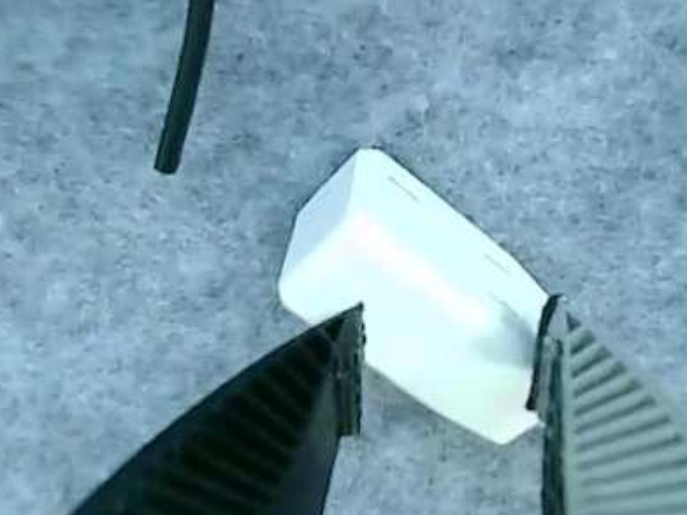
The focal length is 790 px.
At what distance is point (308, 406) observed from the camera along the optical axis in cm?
10.9

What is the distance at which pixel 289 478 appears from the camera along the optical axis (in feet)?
0.326

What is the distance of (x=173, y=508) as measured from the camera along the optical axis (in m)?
0.092

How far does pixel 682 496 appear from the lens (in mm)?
89

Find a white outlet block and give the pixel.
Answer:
[422,297]

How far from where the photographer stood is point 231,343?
15.2 cm

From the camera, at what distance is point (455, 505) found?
176mm

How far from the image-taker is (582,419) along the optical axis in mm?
101
